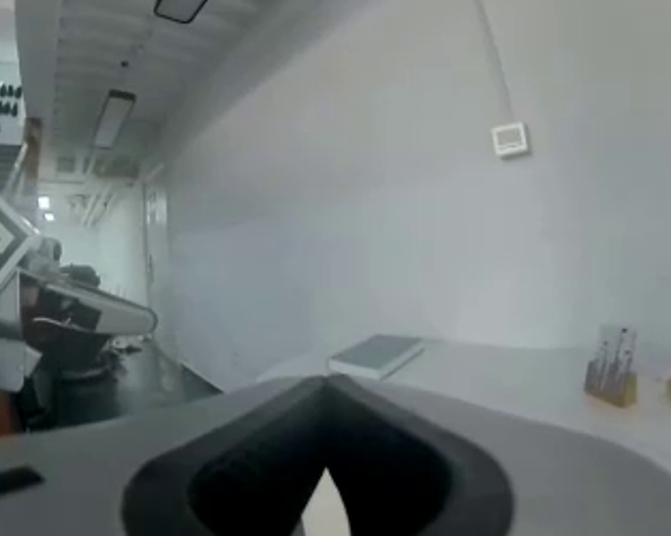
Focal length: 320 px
The camera sees the spot at pixel <33, 347> at a depth of 0.20m.
Relative to the spot at pixel <432, 221>, the spot at pixel <193, 24> is further back by 0.66m.
In this photo, of the spot at pixel <449, 253> and the spot at pixel <285, 80>, the one closer to the camera is the spot at pixel <449, 253>.
Straight-line distance, the spot at pixel <451, 180> to the spot at pixel <432, 221>: 0.14m.
Measured from the camera, the spot at pixel <451, 180> is 0.93m away.
